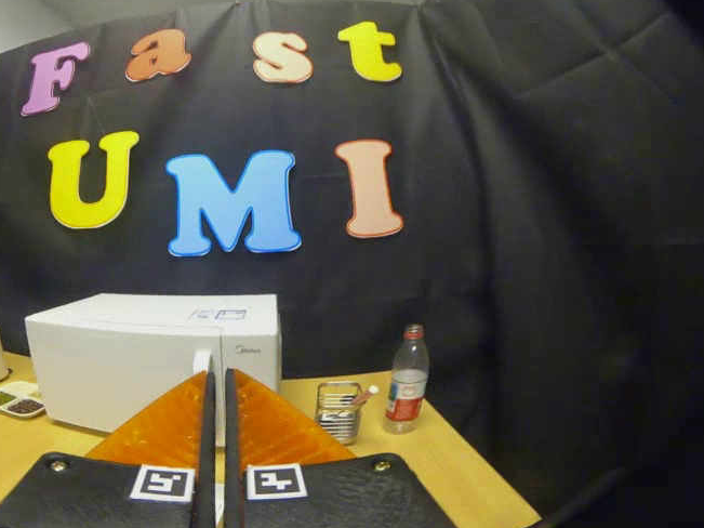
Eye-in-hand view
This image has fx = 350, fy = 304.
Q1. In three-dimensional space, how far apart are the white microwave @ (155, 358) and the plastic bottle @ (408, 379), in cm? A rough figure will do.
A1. approximately 36 cm

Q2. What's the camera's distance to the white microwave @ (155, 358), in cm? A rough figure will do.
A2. approximately 40 cm

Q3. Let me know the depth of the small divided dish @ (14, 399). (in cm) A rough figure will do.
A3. approximately 40 cm

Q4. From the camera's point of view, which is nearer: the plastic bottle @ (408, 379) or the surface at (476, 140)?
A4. the plastic bottle @ (408, 379)

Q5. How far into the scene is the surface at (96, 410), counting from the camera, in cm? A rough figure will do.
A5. approximately 39 cm

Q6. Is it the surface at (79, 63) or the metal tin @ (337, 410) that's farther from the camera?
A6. the surface at (79, 63)

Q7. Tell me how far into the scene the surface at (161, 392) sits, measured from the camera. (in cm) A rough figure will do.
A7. approximately 40 cm

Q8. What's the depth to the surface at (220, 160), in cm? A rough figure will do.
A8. approximately 83 cm

